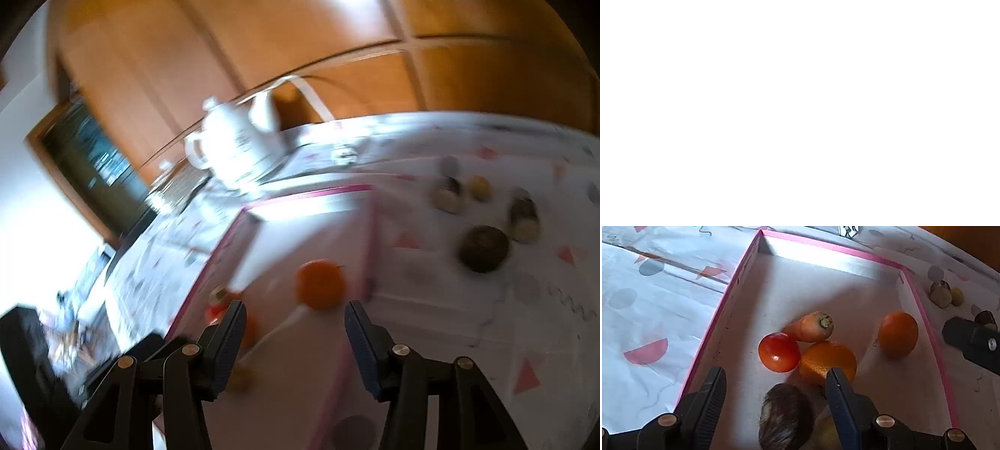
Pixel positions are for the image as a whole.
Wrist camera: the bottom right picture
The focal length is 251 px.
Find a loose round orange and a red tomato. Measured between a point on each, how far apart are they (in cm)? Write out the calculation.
Loose round orange: pixel (897, 333), depth: about 18.9 cm
Red tomato: pixel (779, 352), depth: about 16.3 cm
Difference across the image: about 9.9 cm
Depth difference = 18.9 - 16.3 = 2.6 cm
Total distance = sqrt(difference across the image^2 + depth difference^2) = sqrt(9.9^2 + 2.6^2) = 10.2 cm
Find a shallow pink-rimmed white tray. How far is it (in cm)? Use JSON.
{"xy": [830, 252], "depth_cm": 29.0}
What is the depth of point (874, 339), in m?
0.221
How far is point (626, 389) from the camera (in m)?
0.150
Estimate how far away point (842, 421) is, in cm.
8.8
